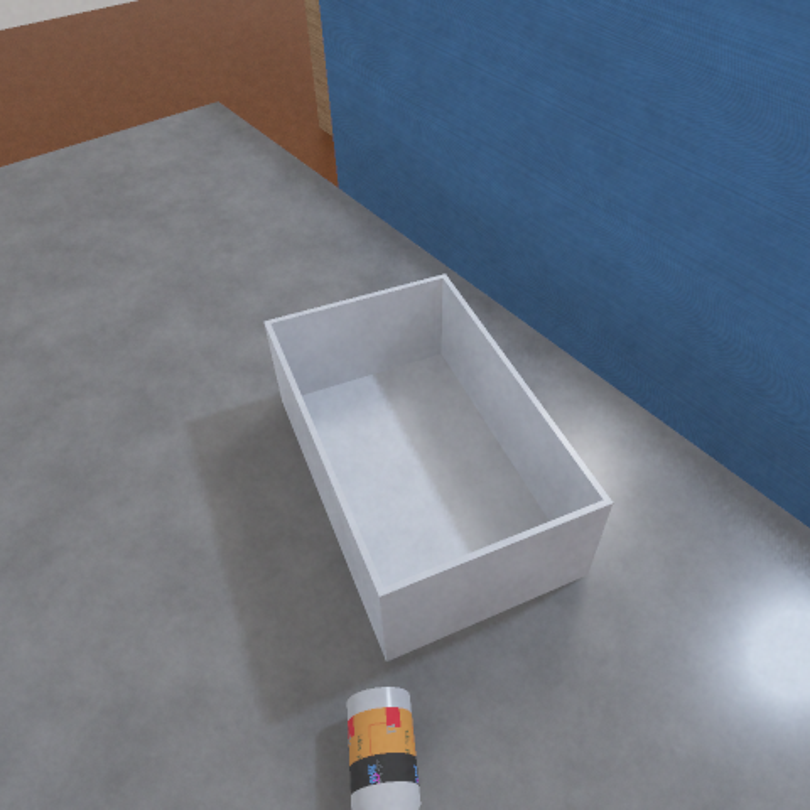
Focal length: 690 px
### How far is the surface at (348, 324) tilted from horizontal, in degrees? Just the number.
90

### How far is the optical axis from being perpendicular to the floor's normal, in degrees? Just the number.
48

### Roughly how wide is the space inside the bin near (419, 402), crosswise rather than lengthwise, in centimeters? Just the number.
19.1

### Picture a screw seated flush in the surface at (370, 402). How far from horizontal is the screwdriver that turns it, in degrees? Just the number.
90

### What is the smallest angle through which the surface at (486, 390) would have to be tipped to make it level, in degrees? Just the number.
90

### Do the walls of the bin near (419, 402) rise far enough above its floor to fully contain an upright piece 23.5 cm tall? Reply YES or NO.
NO.

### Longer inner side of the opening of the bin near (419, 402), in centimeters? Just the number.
31.8

